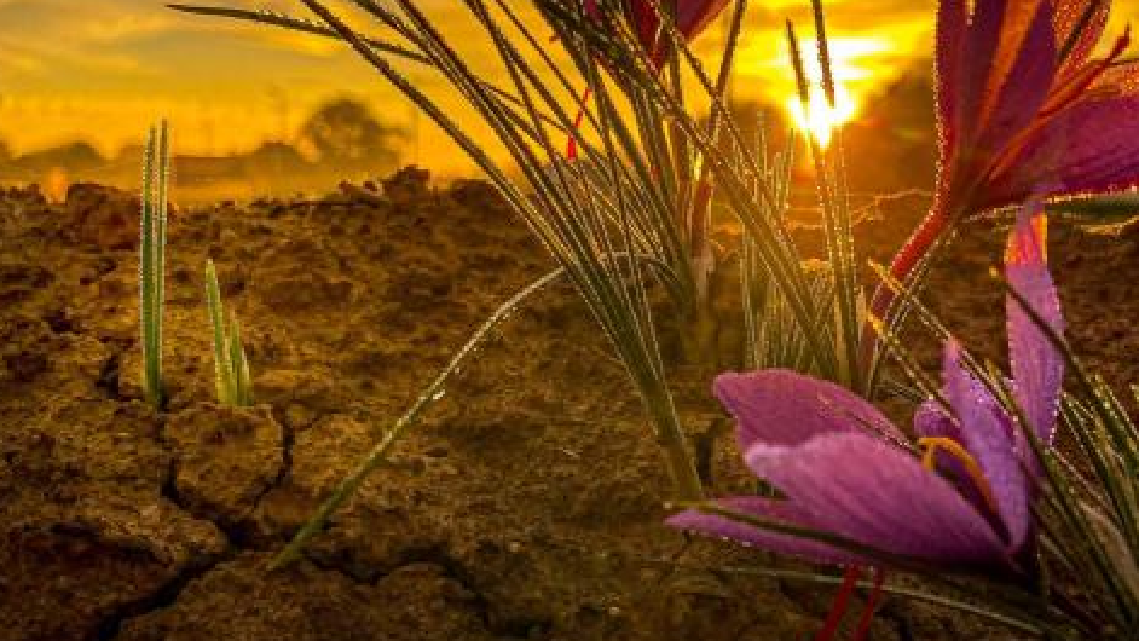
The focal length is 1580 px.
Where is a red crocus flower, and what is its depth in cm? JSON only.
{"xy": [1060, 90], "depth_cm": 22.1}
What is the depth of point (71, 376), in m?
0.357
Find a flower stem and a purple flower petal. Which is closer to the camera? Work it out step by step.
Flower stem: at (900, 276), depth ≈ 24.1 cm
Purple flower petal: at (951, 30), depth ≈ 21.7 cm
Compare the depths: 21.7 < 24.1
Closer to the camera: purple flower petal
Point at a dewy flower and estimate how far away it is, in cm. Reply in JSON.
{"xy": [898, 472], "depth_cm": 18.5}
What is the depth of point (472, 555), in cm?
29.7
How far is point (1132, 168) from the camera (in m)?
0.217
